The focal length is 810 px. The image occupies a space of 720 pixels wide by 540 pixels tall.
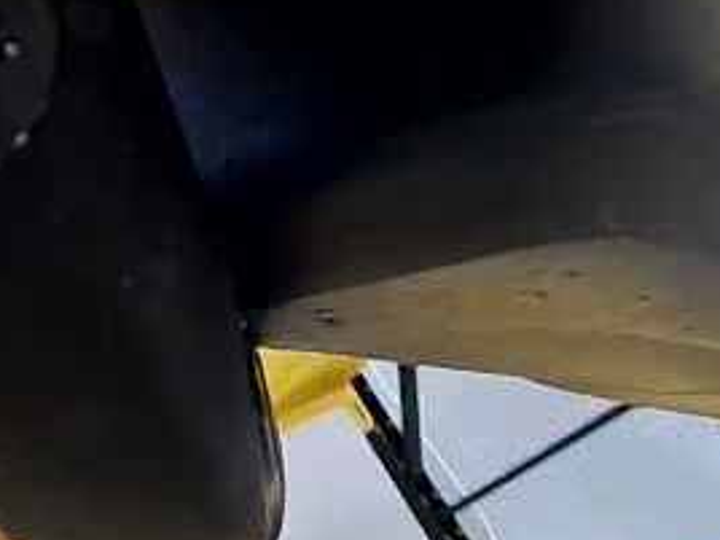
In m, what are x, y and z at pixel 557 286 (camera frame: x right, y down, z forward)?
(0.020, 0.001, 0.090)

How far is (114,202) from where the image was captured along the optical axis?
6.6 cm

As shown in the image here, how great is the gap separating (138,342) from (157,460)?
0.053 feet

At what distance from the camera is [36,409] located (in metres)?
0.07

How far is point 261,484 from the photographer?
0.10 metres

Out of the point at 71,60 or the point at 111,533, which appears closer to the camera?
the point at 71,60

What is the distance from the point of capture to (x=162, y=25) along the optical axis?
8.0cm

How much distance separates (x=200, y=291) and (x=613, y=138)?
41 millimetres

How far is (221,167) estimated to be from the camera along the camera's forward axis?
0.259ft

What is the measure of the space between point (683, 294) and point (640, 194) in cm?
2.0

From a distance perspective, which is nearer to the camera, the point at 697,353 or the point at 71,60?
the point at 71,60

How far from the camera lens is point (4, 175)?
0.06m

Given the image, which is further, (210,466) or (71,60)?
(210,466)

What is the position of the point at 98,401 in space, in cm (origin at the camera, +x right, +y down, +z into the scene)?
(-2.5, 1.2, 7.5)

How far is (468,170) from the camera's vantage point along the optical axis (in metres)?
0.08

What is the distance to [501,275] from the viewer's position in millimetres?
86

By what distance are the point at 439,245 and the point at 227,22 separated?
3.1 centimetres

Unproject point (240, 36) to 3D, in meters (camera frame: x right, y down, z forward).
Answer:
(-0.012, -0.024, 0.079)

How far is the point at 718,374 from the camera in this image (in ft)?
0.41

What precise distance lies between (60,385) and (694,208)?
6.3cm
